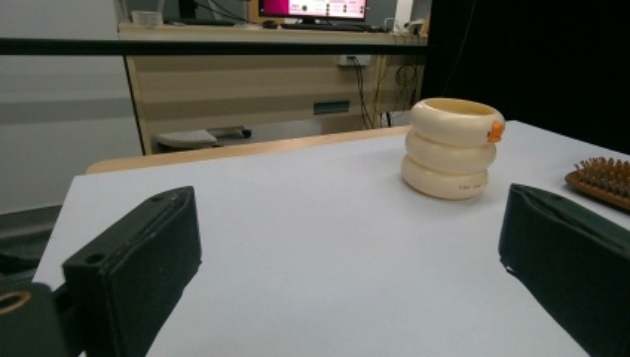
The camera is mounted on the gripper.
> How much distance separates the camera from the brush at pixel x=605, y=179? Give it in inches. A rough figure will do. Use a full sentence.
Relative to the camera, the brush at pixel x=605, y=179 sits at a depth of 15 in.
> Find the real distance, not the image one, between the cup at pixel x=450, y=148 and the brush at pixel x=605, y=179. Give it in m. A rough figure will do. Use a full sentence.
The distance separating the cup at pixel x=450, y=148 and the brush at pixel x=605, y=179 is roughly 0.21 m.
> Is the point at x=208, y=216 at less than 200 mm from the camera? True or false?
false
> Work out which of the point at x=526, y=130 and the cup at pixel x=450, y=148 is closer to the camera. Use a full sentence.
Weighing the point at x=526, y=130 against the cup at pixel x=450, y=148 for camera distance, the nearer is the cup at pixel x=450, y=148.
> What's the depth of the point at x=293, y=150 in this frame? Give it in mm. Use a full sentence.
In this image, the depth of the point at x=293, y=150 is roughly 491 mm.
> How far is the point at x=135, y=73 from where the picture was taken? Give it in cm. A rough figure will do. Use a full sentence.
From the viewpoint of this photo, the point at x=135, y=73 is 125 cm away.
